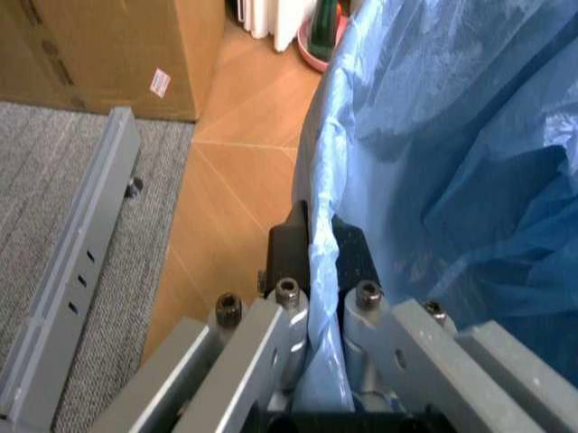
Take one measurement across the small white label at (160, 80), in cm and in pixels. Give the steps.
Real size: about 4.8 cm
Opposite edges: (155, 95), (164, 72)
Apparent size = sqrt((164 - 155)^2 + (95 - 72)^2) = 25 px
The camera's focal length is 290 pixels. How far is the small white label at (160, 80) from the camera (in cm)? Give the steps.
Distance = focal length * real size / apparent size = 290 * 4.8 / 25 = 55.7 cm
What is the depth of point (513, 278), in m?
0.212
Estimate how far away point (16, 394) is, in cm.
32.3
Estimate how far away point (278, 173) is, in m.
0.623
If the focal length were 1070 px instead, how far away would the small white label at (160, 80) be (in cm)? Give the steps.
Distance = focal length * real size / apparent size = 1070 * 4.8 / 25 = 205.4 cm
